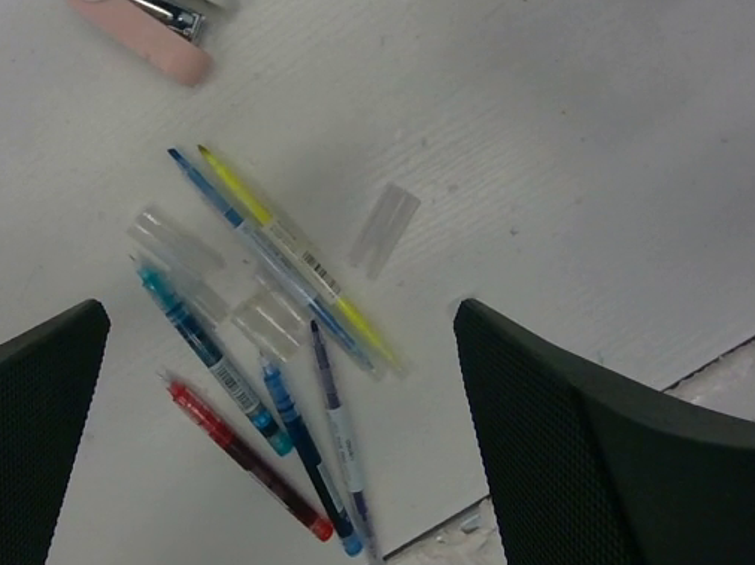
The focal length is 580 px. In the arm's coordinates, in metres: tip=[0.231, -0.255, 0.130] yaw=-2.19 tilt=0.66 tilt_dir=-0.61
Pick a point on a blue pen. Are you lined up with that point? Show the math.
Blue pen: pixel (182, 319)
Spot straight below the gripper: (286, 248)
Error right in the picture ≈ -0.049 m
Error up in the picture ≈ -0.035 m
Picture right, in the arm's axes = (cos(yaw), sin(yaw)) = (cos(-2.19), sin(-2.19)) = (-0.580, -0.814)
Picture up, in the arm's axes = (-sin(yaw), cos(yaw)) = (0.814, -0.580)
Move = error right * picture right + error up * picture up = -0.049 * (-0.580, -0.814) + (-0.035) * (0.814, -0.580) = (0.000, 0.060) m
Target = tip + move = (0.231, -0.255) + (0.000, 0.060) = (0.231, -0.195) m
Length of the move = sqrt(0.000^2 + 0.060^2) = 0.060 m
Lined up (within 0.02 m)? 0.060 >= 0.02, so no
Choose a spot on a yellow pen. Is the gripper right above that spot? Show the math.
Yellow pen: pixel (278, 230)
Spot straight below the gripper: (286, 248)
Error right in the picture ≈ -0.004 m
Error up in the picture ≈ 0.008 m
Picture right, in the arm's axes = (cos(yaw), sin(yaw)) = (cos(-2.19), sin(-2.19)) = (-0.580, -0.814)
Picture up, in the arm's axes = (-sin(yaw), cos(yaw)) = (0.814, -0.580)
Move = error right * picture right + error up * picture up = -0.004 * (-0.580, -0.814) + 0.008 * (0.814, -0.580) = (0.009, -0.001) m
Target = tip + move = (0.231, -0.255) + (0.009, -0.001) = (0.240, -0.256) m
Length of the move = sqrt(0.009^2 + (-0.001)^2) = 0.009 m
Lined up (within 0.02 m)? 0.009 < 0.02, so yes
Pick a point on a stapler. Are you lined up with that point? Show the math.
Stapler: pixel (149, 0)
Spot straight below the gripper: (286, 248)
Error right in the picture ≈ -0.053 m
Error up in the picture ≈ 0.102 m
Picture right, in the arm's axes = (cos(yaw), sin(yaw)) = (cos(-2.19), sin(-2.19)) = (-0.580, -0.814)
Picture up, in the arm's axes = (-sin(yaw), cos(yaw)) = (0.814, -0.580)
Move = error right * picture right + error up * picture up = -0.053 * (-0.580, -0.814) + 0.102 * (0.814, -0.580) = (0.114, -0.016) m
Target = tip + move = (0.231, -0.255) + (0.114, -0.016) = (0.345, -0.271) m
Length of the move = sqrt(0.114^2 + (-0.016)^2) = 0.115 m
Lined up (within 0.02 m)? 0.115 >= 0.02, so no
